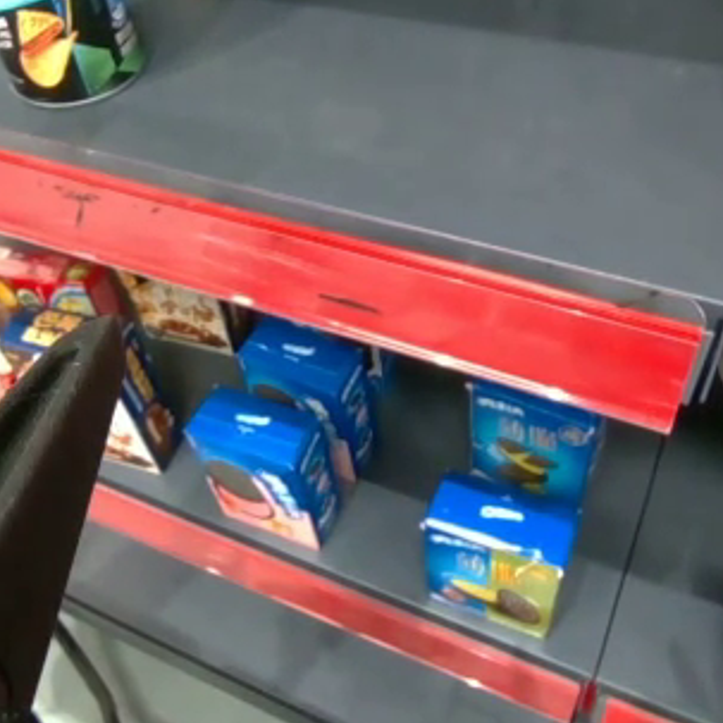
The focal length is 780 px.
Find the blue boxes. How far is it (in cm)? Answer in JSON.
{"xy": [509, 514], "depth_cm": 53.4}
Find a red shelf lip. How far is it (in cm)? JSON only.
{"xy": [328, 275], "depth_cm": 30.9}
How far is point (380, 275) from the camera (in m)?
0.298
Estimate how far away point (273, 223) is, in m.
0.309
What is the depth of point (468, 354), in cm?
29.7
